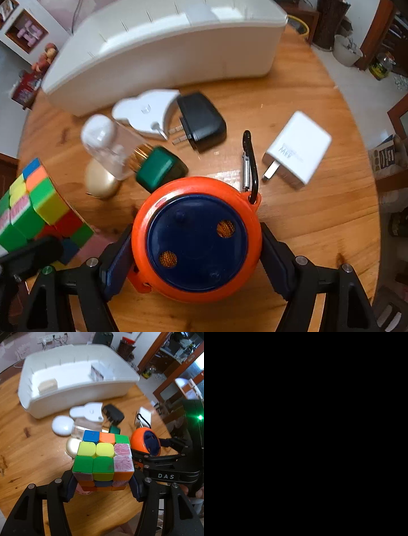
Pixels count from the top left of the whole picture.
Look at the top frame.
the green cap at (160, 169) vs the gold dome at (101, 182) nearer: green cap
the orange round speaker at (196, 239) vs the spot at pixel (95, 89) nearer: orange round speaker at (196, 239)
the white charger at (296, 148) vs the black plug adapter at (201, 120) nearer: white charger
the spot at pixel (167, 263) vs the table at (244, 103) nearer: spot at pixel (167, 263)
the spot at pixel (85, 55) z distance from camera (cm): 22
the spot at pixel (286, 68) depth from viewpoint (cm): 19
